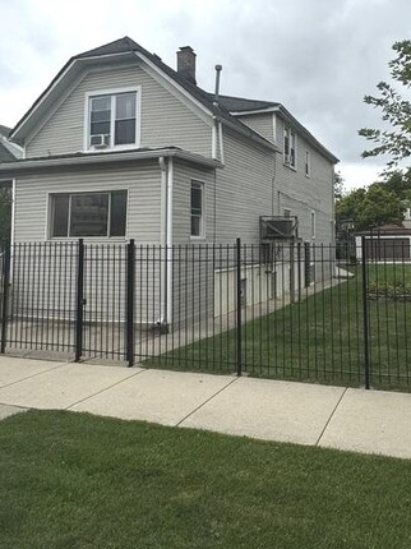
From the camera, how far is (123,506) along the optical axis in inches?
153

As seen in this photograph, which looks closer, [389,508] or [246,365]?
[389,508]

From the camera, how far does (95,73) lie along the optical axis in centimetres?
1389

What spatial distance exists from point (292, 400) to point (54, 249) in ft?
28.6

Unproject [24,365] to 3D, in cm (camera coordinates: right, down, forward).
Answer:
(-293, 141, 872)

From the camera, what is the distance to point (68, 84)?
14.2 meters

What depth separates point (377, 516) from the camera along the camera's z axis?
3.54 meters

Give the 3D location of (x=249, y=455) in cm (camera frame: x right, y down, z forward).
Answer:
(43, 161, 472)

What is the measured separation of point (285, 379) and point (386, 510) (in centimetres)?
367

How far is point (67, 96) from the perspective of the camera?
1433cm

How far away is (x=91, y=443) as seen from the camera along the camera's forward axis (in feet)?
16.9

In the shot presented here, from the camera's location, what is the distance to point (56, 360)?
9.02 m

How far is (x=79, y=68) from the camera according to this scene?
45.4ft

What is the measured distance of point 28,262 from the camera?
45.0 feet

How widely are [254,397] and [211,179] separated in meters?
8.05

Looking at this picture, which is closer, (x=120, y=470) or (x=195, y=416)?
(x=120, y=470)

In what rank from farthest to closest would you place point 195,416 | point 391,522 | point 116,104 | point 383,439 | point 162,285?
1. point 116,104
2. point 162,285
3. point 195,416
4. point 383,439
5. point 391,522

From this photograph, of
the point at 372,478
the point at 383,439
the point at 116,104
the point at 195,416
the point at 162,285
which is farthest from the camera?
the point at 116,104

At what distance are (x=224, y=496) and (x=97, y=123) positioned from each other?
12232 millimetres

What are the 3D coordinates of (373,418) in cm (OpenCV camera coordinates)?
(192, 159, 558)

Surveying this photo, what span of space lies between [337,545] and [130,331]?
5.48m

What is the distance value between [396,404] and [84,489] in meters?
3.74

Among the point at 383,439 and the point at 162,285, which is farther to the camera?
the point at 162,285
